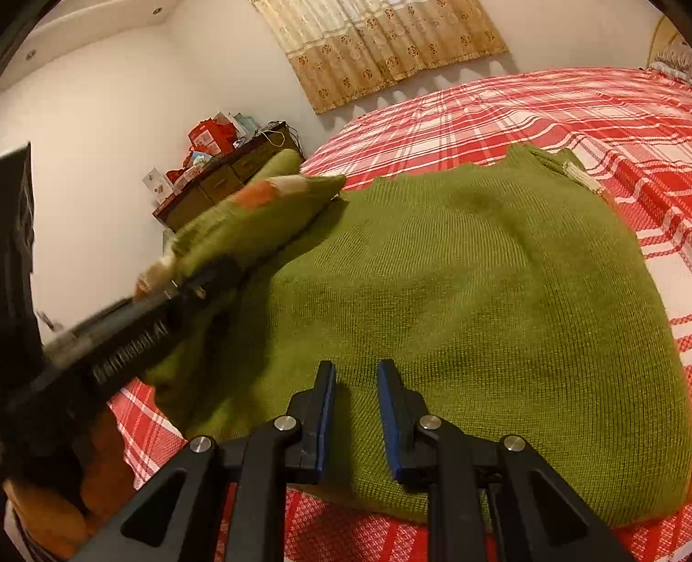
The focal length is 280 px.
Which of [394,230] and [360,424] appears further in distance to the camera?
[394,230]

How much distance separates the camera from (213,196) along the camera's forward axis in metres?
1.363

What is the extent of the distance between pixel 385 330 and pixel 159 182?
6.019 feet

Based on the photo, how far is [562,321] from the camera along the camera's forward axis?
75 millimetres

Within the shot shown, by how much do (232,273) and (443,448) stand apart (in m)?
0.145

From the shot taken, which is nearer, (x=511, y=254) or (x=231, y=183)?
(x=511, y=254)

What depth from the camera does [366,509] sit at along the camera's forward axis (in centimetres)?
8.0

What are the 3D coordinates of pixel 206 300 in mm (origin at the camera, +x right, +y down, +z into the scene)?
(-76, 10, 140)

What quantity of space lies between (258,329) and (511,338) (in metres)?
0.132

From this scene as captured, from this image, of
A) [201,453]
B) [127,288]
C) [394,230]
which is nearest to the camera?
[201,453]

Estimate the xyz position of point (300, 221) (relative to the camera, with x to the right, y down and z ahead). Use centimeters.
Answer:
(-3.4, -4.5, 20.6)

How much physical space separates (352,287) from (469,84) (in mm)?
1021

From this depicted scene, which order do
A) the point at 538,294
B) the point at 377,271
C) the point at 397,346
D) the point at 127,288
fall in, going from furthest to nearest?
the point at 127,288
the point at 377,271
the point at 397,346
the point at 538,294

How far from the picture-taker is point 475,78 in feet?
4.289

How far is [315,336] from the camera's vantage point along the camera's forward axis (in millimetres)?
139

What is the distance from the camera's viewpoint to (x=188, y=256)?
15.0 cm

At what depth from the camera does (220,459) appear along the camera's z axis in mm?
63

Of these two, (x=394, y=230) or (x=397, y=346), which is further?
(x=394, y=230)

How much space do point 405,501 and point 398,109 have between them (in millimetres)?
1004

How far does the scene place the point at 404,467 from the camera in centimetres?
6.1

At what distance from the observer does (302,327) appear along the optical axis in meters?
0.146

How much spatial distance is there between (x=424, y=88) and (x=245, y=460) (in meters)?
2.020

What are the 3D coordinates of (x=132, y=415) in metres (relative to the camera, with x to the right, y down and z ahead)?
(-0.223, 0.134, 0.202)
